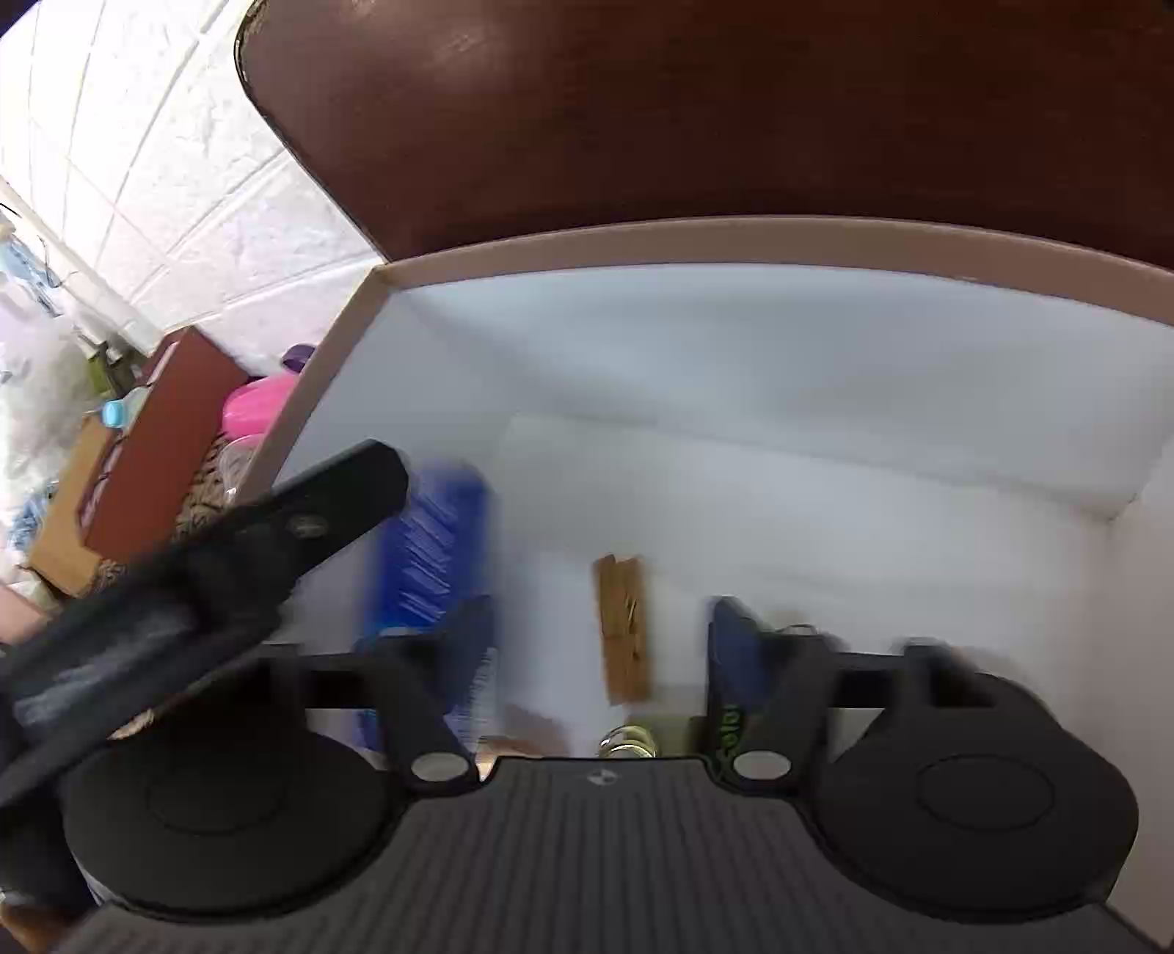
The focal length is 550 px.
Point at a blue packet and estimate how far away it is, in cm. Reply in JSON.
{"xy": [434, 544], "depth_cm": 24.3}
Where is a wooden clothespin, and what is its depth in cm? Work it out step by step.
Position in the image: (624, 624)
Edges: (599, 631), (647, 627)
Apparent span = √((647 - 599)² + (631 - 627)²) = 48 px
Actual span ≈ 1.9 cm
Distance = focal length × actual span / apparent span = 550 × 1.9 / 48 = 21.8 cm
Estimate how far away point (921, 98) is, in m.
0.084
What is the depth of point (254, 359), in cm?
53.0
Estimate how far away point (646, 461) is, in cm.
25.5
